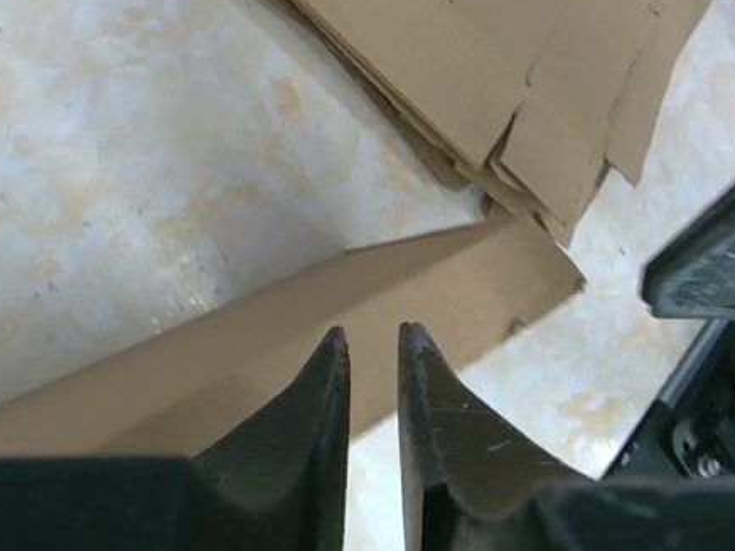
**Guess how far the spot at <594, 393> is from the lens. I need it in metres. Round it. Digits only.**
0.43

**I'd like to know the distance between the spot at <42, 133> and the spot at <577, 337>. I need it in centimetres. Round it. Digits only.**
30

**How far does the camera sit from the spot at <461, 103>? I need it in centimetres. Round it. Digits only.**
36

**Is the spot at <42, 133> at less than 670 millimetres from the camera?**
Yes

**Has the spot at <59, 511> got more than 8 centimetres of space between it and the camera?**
No

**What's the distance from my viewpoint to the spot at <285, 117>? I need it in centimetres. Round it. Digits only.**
35

